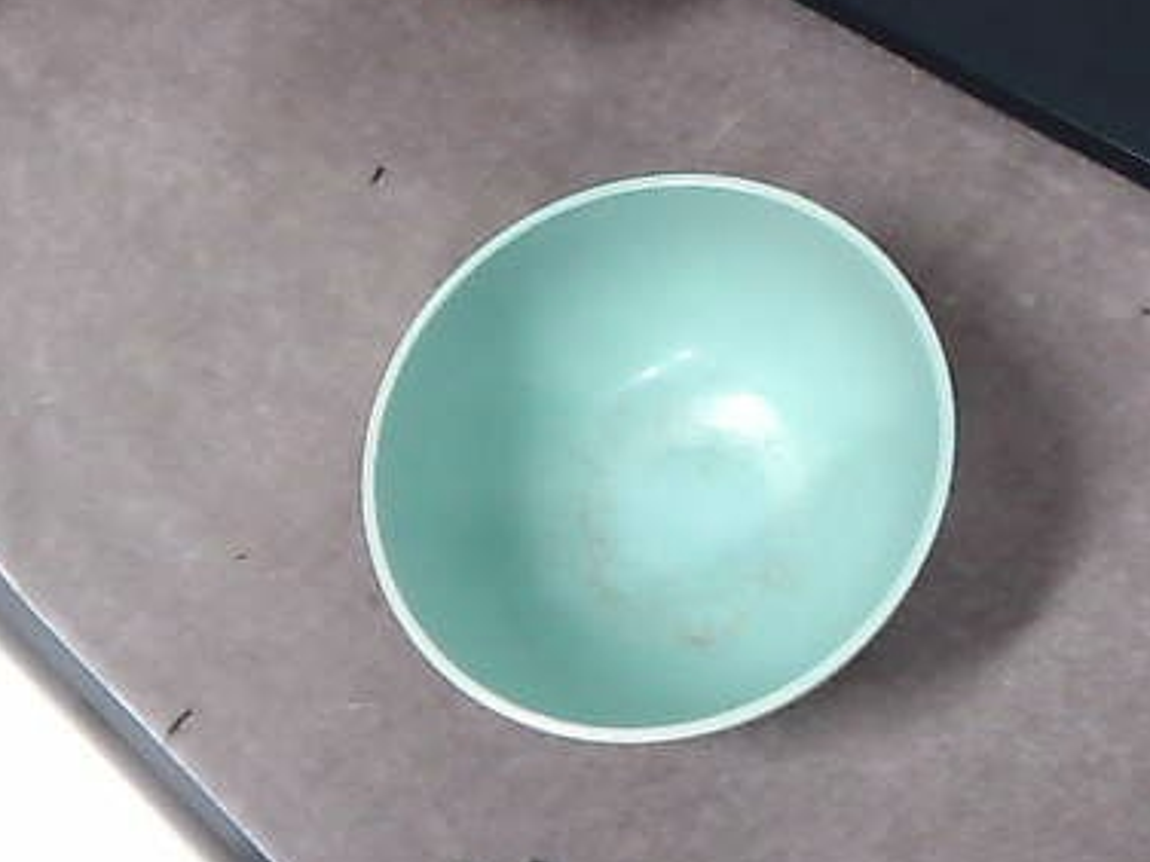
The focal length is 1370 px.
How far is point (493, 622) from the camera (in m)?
0.310
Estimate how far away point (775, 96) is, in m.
0.348
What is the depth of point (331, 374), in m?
0.369
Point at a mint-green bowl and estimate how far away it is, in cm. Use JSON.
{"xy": [659, 456], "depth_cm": 33.0}
